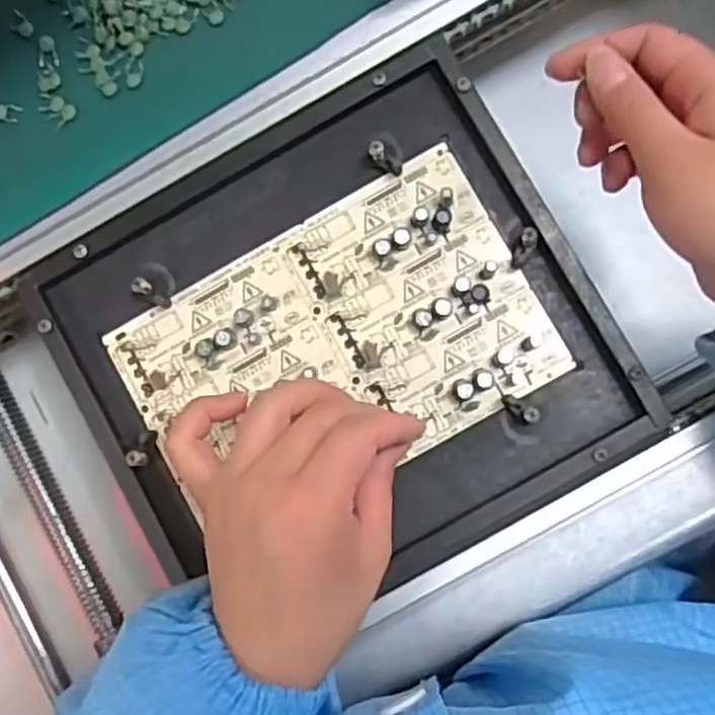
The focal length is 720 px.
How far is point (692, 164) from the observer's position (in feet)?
0.937

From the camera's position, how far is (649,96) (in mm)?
299

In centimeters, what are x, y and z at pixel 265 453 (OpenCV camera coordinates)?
(-3.9, 4.1, 30.9)

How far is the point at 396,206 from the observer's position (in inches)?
14.85

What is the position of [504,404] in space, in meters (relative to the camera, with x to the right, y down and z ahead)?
(0.075, 0.024, 0.365)

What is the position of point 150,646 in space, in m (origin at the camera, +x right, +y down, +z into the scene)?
(-0.089, 0.124, 0.307)

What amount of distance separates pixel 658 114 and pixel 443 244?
0.392ft

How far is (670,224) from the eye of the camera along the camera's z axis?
301 millimetres

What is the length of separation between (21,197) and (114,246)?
0.057 meters

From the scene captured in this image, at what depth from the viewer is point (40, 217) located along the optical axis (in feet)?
1.266

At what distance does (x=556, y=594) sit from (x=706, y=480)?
0.298 ft

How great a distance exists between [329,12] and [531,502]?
0.276 metres

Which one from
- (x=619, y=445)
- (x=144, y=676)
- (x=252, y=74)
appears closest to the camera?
(x=144, y=676)

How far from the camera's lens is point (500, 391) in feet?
1.203

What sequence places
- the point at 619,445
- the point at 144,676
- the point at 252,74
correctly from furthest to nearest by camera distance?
the point at 252,74 → the point at 619,445 → the point at 144,676

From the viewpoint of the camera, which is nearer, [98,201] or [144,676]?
[144,676]

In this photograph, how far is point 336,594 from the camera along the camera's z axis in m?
0.296

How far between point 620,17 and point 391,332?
0.297 meters

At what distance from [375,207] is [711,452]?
20.7 cm

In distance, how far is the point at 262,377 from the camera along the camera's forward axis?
37.6 centimetres

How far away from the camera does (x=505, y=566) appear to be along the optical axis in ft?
1.154

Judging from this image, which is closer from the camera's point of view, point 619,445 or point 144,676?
point 144,676

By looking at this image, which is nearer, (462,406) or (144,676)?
(144,676)
